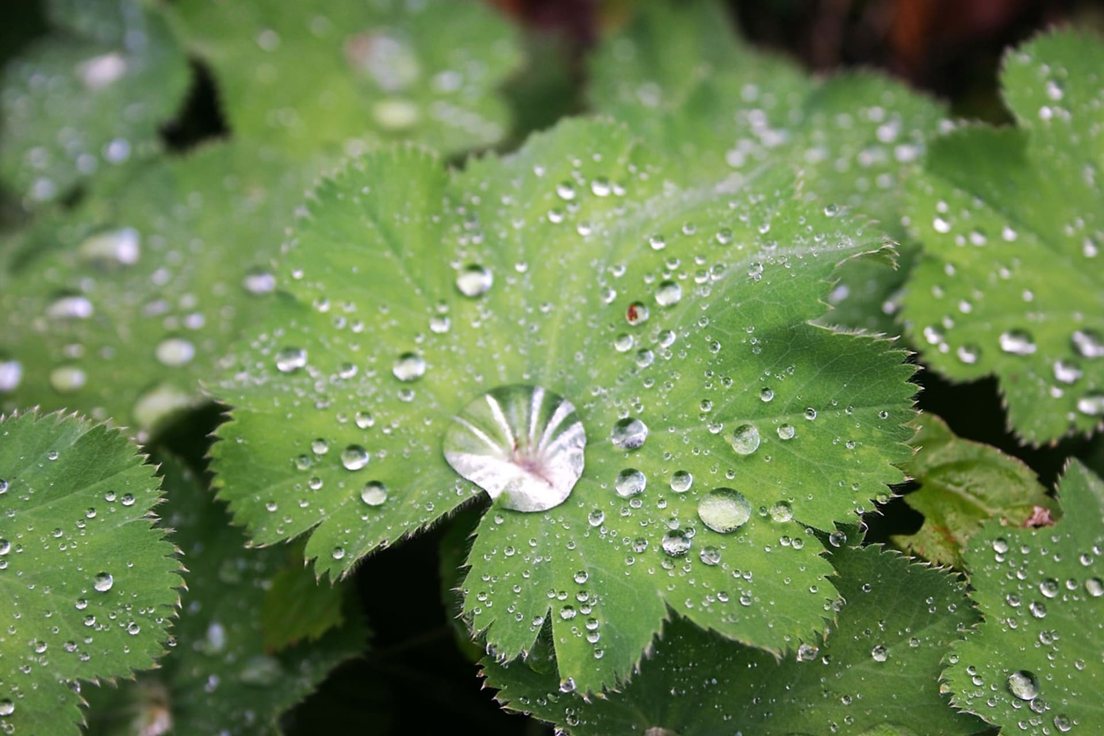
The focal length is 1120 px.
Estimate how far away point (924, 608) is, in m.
0.110
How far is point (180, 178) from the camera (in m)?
0.158
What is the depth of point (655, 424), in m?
0.114
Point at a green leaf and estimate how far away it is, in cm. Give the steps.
Location: (582, 348)
Endpoints: (240, 348), (902, 441)
Apparent size = √((902 − 240)² + (441 − 348)²) = 669 px
Real size ≈ 6.9 cm
Depth = focal length × real size / apparent size = 1120 × 6.9 / 669 = 11.6 cm
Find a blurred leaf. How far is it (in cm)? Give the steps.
Location: (966, 491)
Endpoints: (905, 471), (1057, 504)
Apparent size = √((1057 − 905)² + (504 − 471)²) = 156 px
Real size ≈ 1.6 cm
Depth = focal length × real size / apparent size = 1120 × 1.6 / 156 = 11.5 cm
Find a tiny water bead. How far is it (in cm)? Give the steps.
Location: (519, 446)
Endpoints: (448, 427), (582, 464)
Apparent size = √((582 − 448)² + (464 − 427)²) = 139 px
Real size ≈ 1.4 cm
Depth = focal length × real size / apparent size = 1120 × 1.4 / 139 = 11.3 cm
